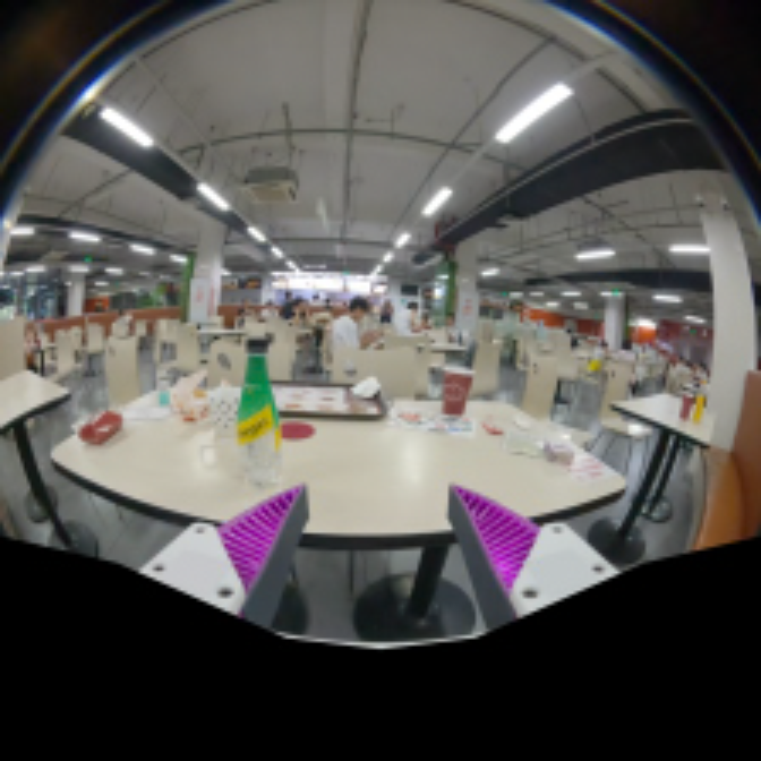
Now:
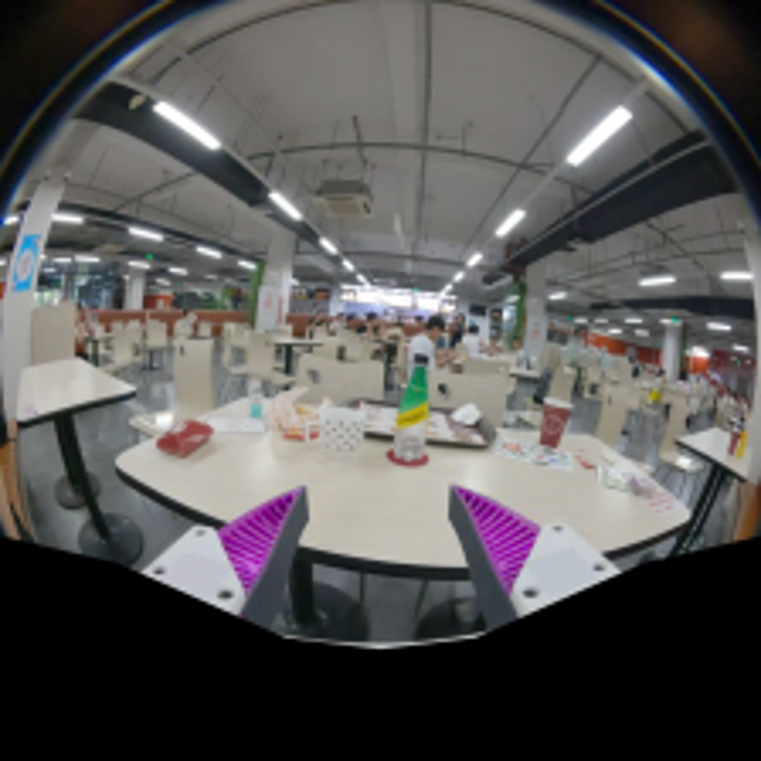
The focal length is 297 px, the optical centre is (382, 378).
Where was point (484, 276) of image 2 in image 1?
[414, 256]
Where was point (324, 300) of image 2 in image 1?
[256, 289]
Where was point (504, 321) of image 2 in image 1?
[436, 299]
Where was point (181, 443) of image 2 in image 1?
[96, 432]
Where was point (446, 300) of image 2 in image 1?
[377, 282]
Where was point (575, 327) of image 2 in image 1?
[510, 302]
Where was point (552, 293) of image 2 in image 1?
[484, 270]
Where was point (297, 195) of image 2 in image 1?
[225, 185]
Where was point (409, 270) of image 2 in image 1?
[339, 253]
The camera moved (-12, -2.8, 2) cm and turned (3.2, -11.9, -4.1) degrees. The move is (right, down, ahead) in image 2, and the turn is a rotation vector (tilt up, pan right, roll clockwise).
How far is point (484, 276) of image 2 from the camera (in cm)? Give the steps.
In image 1: (414, 256)
Lens distortion: too large to triangulate
Estimated depth ≈ 757.0 cm
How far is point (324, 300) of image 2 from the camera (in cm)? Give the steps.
In image 1: (256, 289)
Lens distortion: too large to triangulate
Estimated depth ≈ 768.9 cm
